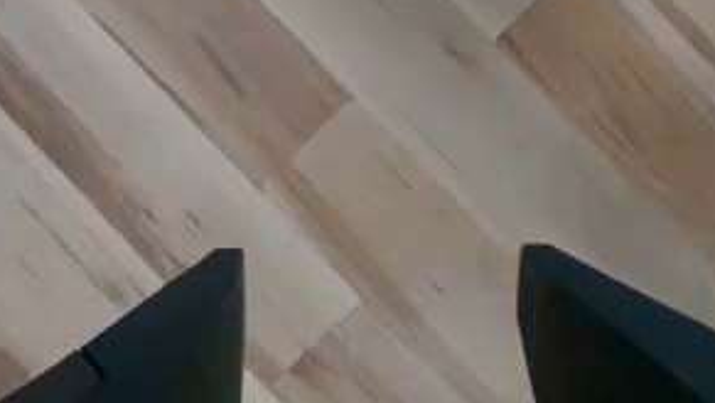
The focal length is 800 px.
Comparing pixel [691, 362] with pixel [652, 50], the nearer to the camera is pixel [691, 362].
Taking depth into account, pixel [531, 62] and pixel [372, 266] are 3 in apart.
The vector from pixel [458, 224] to pixel [691, 362] has a length of 7 in.
The depth of pixel [458, 224] is 10 in.
